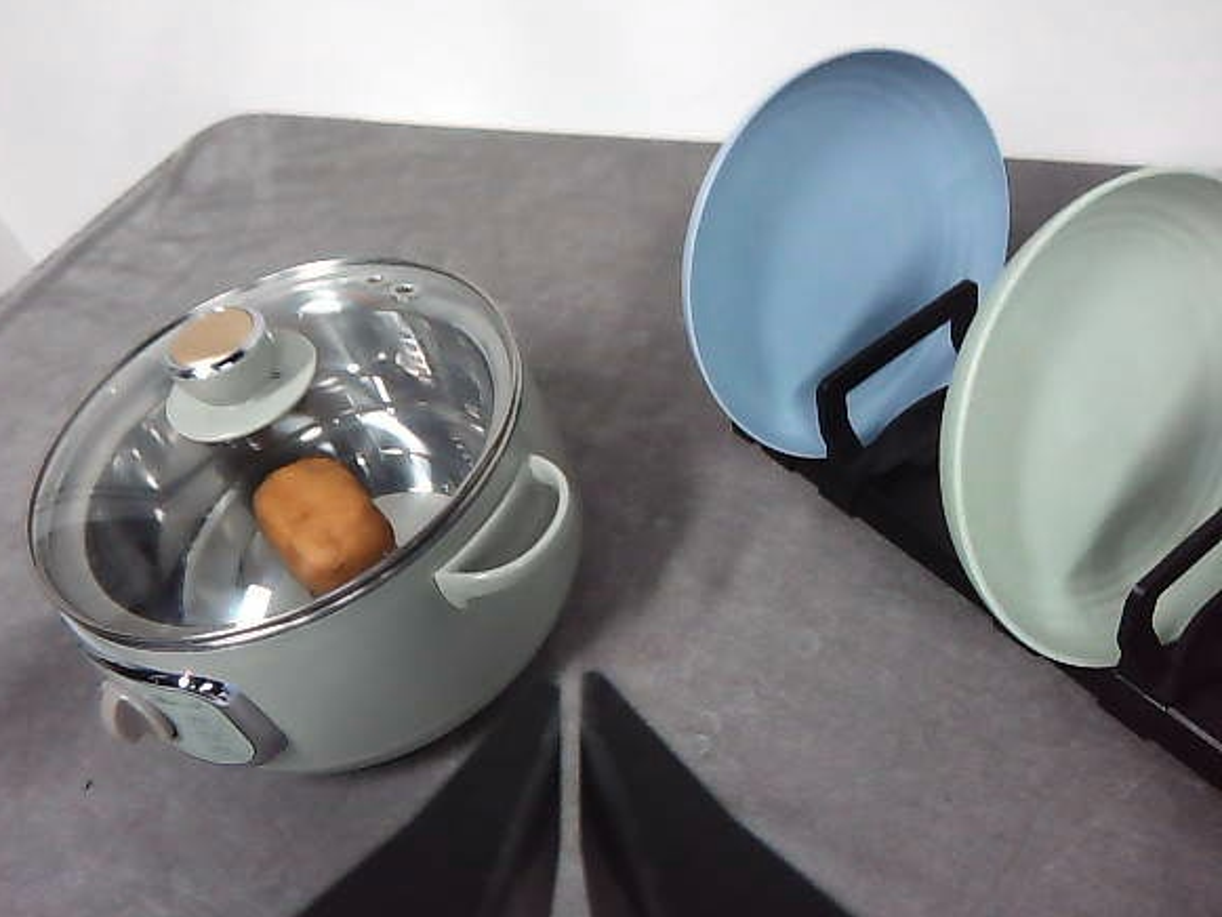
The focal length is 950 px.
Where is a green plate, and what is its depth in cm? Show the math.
Position in the image: (1084, 402)
Edges: (1081, 198), (1081, 663)
Apparent size = 663 - 198 = 465 px
Physical size ~ 18.4 cm
Depth = focal length * physical size / apparent size = 950 * 18.4 / 465 = 37.6 cm
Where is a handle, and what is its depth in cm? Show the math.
Position in the image: (457, 585)
Edges: (458, 606), (565, 473)
Apparent size = sqrt((565 - 458)**2 + (606 - 473)**2) = 171 px
Physical size ~ 7.2 cm
Depth = focal length * physical size / apparent size = 950 * 7.2 / 171 = 40.0 cm
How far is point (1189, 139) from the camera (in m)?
0.610
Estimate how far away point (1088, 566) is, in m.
0.410
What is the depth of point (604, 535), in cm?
53.5
